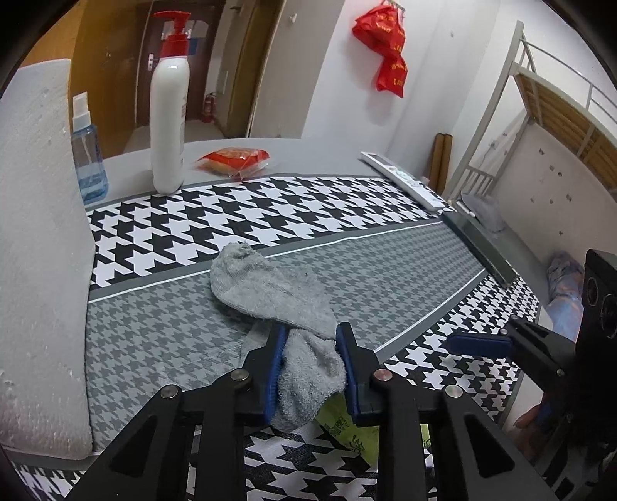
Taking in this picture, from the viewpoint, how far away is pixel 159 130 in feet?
0.522

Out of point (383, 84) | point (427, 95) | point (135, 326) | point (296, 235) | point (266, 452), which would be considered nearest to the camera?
point (266, 452)

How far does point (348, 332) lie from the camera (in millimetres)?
108

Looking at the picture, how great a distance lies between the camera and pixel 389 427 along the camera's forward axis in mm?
54

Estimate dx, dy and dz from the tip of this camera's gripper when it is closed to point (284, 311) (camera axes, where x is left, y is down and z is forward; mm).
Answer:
(14, -10, 1)

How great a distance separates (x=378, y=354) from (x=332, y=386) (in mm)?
71

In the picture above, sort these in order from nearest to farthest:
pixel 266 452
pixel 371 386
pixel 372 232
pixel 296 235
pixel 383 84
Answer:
pixel 371 386
pixel 266 452
pixel 296 235
pixel 372 232
pixel 383 84

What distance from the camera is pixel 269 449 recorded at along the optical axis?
9.5 cm

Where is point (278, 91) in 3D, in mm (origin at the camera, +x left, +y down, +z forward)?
(211, -1188, 1266)

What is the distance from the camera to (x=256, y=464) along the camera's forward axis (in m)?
0.088

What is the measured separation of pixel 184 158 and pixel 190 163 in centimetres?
2.3

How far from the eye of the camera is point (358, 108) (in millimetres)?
1190

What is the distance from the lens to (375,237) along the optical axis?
24.7 centimetres

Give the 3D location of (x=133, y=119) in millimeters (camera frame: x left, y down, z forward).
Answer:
(2390, -2012, 2050)

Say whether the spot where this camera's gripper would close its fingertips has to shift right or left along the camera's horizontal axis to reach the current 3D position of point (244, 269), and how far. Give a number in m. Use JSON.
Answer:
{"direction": "left", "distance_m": 0.042}

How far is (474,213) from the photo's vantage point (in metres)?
1.218

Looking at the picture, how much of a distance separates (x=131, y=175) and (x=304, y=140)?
13.00 inches

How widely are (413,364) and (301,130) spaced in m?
1.341

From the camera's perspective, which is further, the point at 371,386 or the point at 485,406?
the point at 485,406

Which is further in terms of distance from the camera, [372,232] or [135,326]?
[372,232]

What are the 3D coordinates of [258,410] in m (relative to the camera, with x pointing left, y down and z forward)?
(0.016, 0.045, 0.063)

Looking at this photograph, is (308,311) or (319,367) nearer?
(319,367)

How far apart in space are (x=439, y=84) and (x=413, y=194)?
1.785 meters

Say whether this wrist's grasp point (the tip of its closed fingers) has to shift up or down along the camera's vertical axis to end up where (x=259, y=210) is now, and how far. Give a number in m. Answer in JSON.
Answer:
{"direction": "up", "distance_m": 0.092}

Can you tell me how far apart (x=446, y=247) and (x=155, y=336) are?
1.086ft

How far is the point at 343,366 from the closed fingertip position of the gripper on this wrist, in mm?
36

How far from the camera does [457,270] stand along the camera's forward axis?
254 mm
